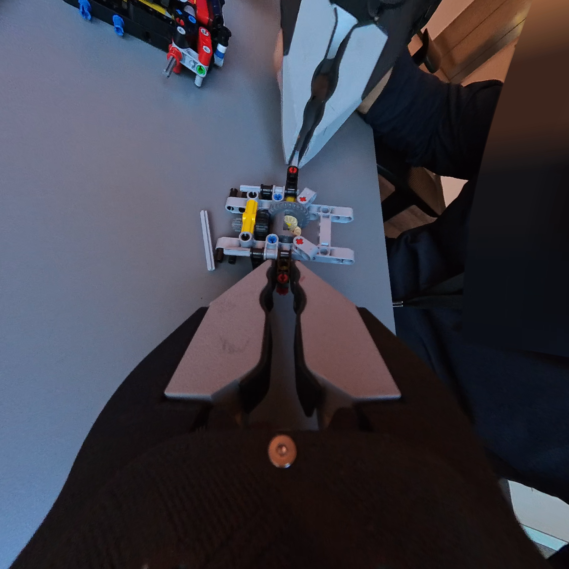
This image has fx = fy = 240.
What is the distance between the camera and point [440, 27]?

149 inches

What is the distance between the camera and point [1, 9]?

5 inches

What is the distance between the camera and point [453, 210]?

13 inches

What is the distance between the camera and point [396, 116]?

13 inches

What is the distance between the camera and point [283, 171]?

8 inches

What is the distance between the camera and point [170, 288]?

5 inches

